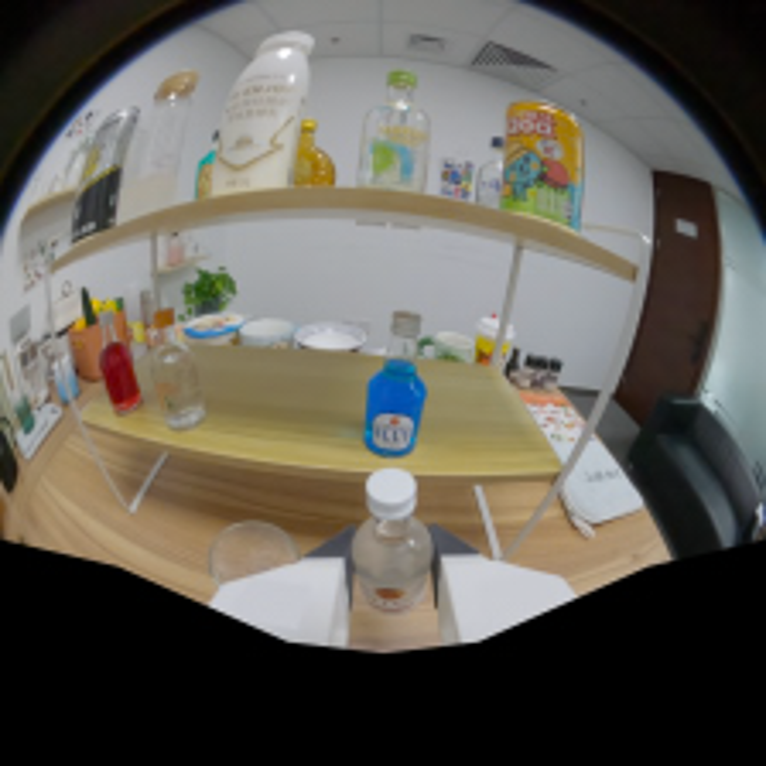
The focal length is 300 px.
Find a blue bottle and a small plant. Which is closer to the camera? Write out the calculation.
Blue bottle: pixel (394, 412), depth ≈ 19.0 cm
Small plant: pixel (210, 288), depth ≈ 119.7 cm
Compare the depths: 19.0 < 119.7
Answer: blue bottle
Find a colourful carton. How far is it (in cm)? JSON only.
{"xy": [542, 162], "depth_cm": 11.2}
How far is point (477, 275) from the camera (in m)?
1.87
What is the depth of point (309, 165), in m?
0.20
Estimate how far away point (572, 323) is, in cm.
202.9
